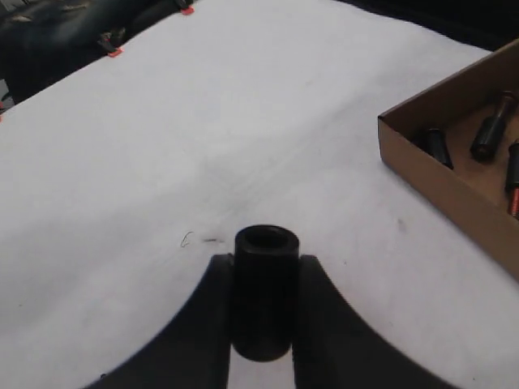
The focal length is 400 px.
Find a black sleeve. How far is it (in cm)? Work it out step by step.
Pixel: (264, 292)
Edges: (260, 362), (269, 225)
Size in pixels = sqrt((269 - 260)**2 + (362 - 225)**2) = 137 px
True size ~ 3.6 cm
Distance from the camera = focal length * true size / size in pixels = 400 * 3.6 / 137 = 10.5 cm
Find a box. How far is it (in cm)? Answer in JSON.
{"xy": [442, 174], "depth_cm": 27.3}
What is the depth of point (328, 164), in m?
0.357
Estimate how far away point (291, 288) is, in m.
0.101
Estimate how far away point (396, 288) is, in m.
0.272
